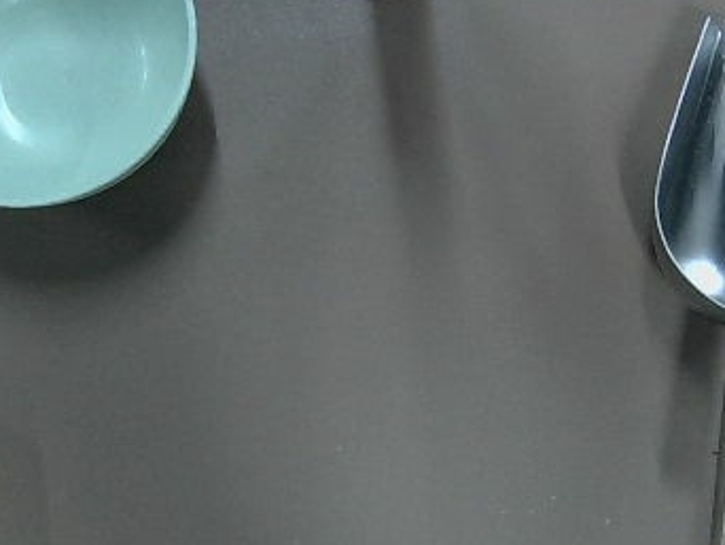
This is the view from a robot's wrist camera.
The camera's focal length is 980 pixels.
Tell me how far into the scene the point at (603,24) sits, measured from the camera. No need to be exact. approx. 45 cm
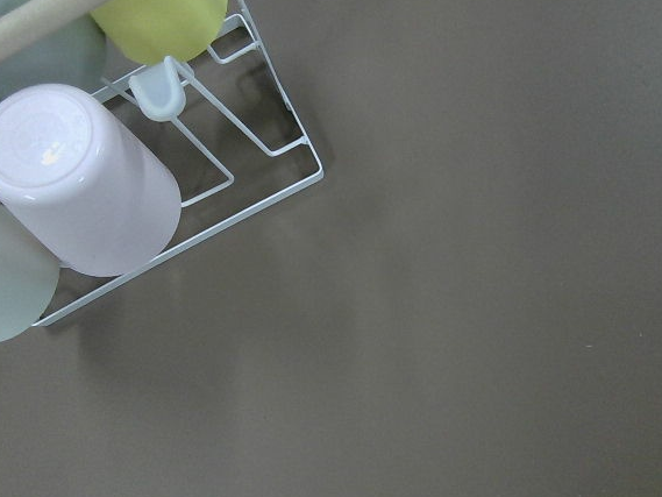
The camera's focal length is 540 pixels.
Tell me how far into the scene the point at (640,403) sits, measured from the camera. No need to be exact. approx. 34 cm
